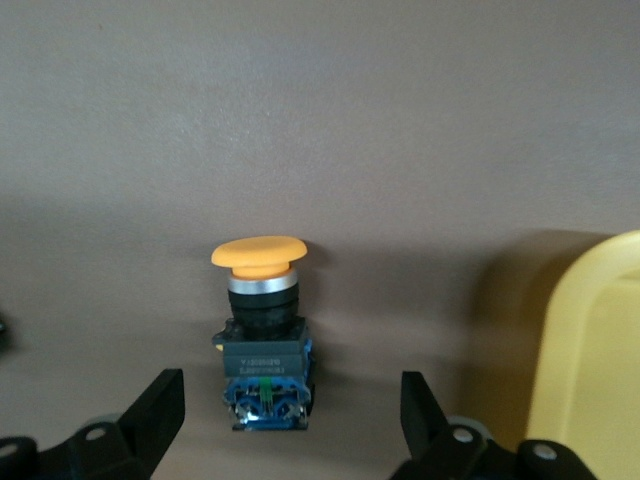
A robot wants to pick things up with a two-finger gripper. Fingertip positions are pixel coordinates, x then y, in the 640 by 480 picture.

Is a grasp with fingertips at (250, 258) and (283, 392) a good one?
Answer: No

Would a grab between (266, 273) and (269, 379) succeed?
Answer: No

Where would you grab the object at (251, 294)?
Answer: [[214, 325], [322, 329]]

